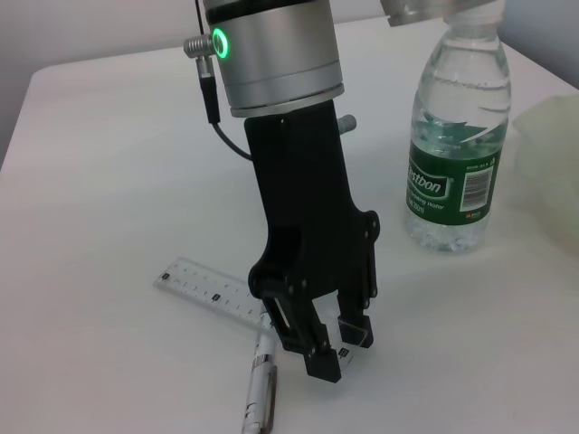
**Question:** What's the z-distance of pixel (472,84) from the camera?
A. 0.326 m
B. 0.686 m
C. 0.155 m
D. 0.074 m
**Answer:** A. 0.326 m

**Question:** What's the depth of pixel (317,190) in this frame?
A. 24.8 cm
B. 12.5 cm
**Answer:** A. 24.8 cm

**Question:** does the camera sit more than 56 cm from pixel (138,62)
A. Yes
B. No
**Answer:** A. Yes

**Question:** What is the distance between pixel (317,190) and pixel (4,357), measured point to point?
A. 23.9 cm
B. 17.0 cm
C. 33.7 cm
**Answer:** A. 23.9 cm

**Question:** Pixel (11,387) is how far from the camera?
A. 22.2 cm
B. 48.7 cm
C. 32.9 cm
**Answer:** C. 32.9 cm

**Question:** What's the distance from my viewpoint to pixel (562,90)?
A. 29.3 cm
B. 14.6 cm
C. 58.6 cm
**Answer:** C. 58.6 cm

